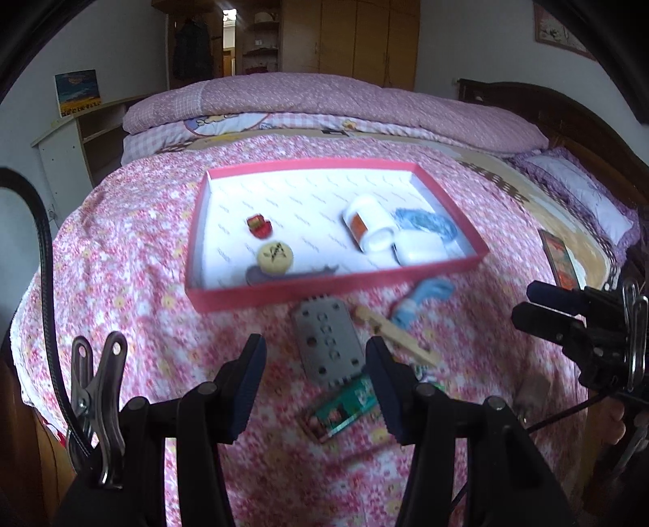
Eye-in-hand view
Operator: Is there more horizontal room between the pink box at column 206, row 300 and the right edge of the photo than between it and the left edge?
A) yes B) no
Robot: A
Operator: To centre the pink box at column 206, row 300, which direction would be productive to pan, right or left?
A) left B) right
Robot: A
